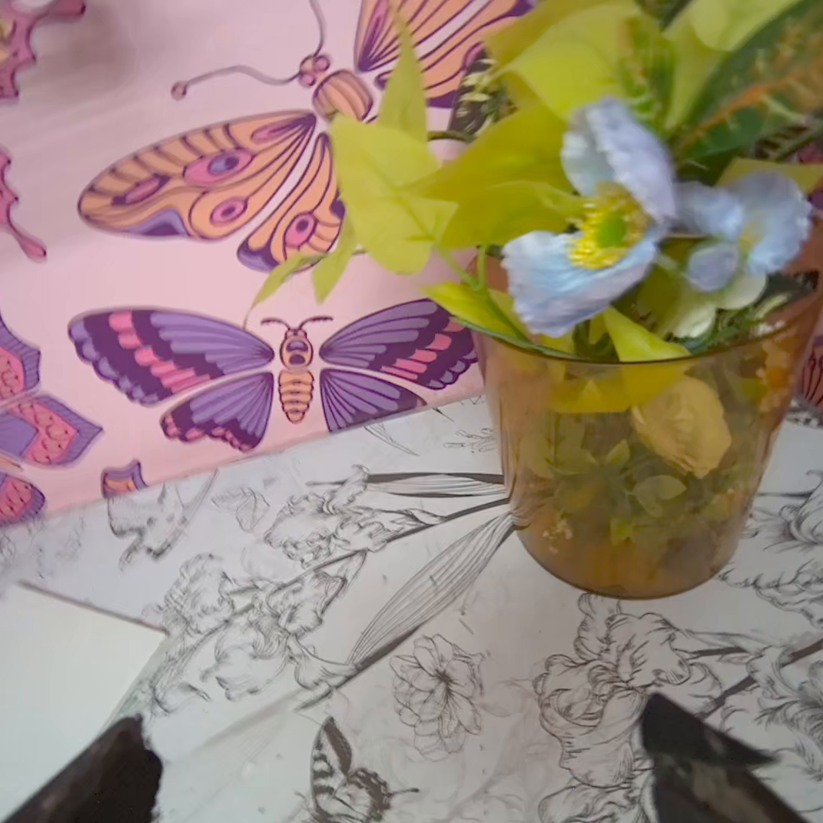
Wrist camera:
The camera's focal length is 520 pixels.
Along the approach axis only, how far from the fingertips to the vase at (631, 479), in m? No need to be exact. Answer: 0.16 m
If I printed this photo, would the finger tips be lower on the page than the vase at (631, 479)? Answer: yes
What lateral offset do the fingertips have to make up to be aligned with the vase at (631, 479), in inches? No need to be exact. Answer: 4 in right
